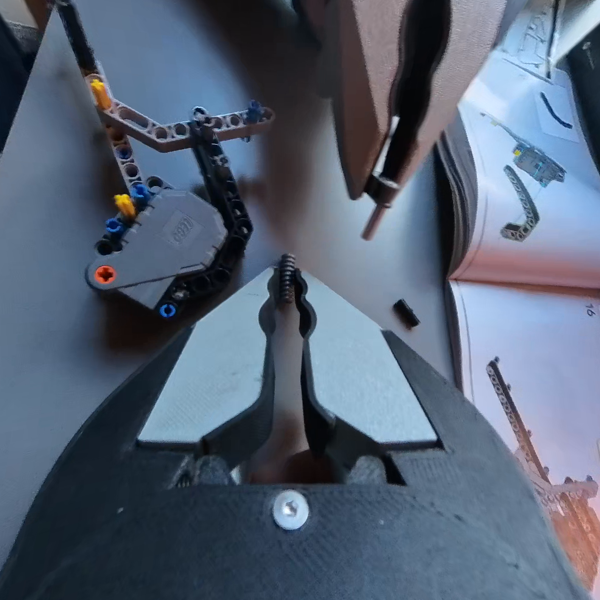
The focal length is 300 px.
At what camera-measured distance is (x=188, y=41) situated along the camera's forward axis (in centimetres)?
17.1

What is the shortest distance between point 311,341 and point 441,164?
0.552 ft

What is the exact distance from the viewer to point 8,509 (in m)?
0.11

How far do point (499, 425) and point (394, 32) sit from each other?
0.591ft

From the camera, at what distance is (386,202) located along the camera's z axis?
12.0cm

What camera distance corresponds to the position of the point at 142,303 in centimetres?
10.8

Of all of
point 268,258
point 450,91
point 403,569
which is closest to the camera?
point 403,569

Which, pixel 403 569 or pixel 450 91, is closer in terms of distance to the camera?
pixel 403 569

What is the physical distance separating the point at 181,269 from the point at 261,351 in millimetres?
50

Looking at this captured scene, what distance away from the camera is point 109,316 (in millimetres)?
130

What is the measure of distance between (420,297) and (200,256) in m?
0.12

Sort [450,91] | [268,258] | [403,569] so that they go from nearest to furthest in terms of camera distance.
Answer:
[403,569] → [450,91] → [268,258]

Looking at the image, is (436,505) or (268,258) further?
(268,258)

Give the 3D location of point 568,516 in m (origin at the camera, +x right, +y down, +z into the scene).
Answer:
(0.136, 0.111, 0.161)

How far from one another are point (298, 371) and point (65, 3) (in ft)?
0.64

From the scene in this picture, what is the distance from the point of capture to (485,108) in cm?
21.5

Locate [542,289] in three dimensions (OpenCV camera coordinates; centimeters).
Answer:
(14.5, -0.6, 18.9)

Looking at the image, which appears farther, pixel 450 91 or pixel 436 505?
pixel 450 91

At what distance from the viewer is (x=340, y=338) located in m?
0.09

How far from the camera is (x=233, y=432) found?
66mm

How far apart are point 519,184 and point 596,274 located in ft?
0.24

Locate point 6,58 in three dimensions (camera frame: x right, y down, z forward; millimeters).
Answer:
(-174, -142, 173)

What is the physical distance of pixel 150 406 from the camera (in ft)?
0.23
